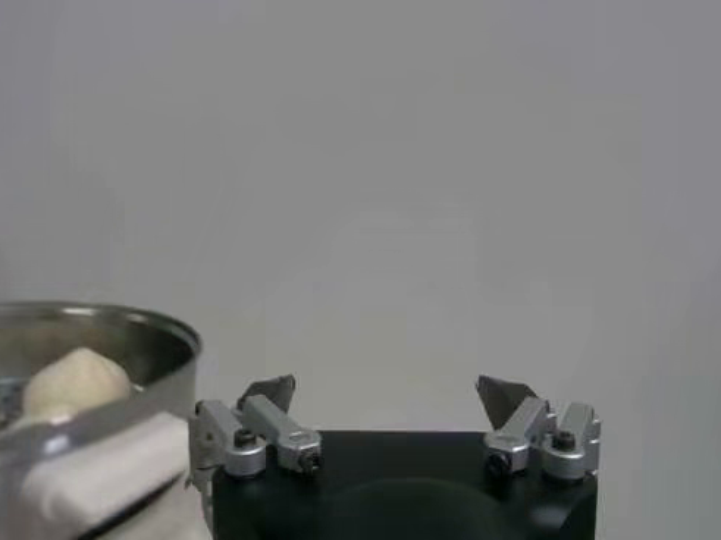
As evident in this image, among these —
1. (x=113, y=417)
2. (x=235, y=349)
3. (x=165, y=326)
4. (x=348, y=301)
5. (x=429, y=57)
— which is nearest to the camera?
(x=113, y=417)

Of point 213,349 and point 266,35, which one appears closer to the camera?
point 266,35

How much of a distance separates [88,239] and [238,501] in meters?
0.736

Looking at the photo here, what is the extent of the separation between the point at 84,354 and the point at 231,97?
373 mm

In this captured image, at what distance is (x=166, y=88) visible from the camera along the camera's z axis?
66.0 centimetres

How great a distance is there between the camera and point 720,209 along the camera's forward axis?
42.3 centimetres

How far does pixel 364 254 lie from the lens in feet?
1.849

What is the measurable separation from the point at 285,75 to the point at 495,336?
396 millimetres

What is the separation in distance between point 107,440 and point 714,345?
49.6 cm

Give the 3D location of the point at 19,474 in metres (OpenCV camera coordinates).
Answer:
(-0.157, 0.094, 0.221)

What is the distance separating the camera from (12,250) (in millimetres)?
823

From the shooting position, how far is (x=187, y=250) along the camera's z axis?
26.30 inches

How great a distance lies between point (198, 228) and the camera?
656mm

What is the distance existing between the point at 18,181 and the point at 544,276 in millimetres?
835

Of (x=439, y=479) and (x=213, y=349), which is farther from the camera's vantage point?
(x=213, y=349)

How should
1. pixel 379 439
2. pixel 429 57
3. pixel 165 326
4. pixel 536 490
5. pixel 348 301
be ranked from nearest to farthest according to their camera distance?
1. pixel 536 490
2. pixel 379 439
3. pixel 165 326
4. pixel 429 57
5. pixel 348 301

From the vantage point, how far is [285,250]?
1.985 feet

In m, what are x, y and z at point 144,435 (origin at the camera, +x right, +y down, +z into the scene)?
(-0.118, 0.091, 0.263)

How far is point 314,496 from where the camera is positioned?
132 millimetres

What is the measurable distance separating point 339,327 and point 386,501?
456 mm

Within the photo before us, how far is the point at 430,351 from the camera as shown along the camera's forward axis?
543 mm

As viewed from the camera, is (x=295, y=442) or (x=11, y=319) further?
(x=11, y=319)

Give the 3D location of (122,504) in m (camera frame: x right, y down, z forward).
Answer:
(-0.112, 0.110, 0.224)
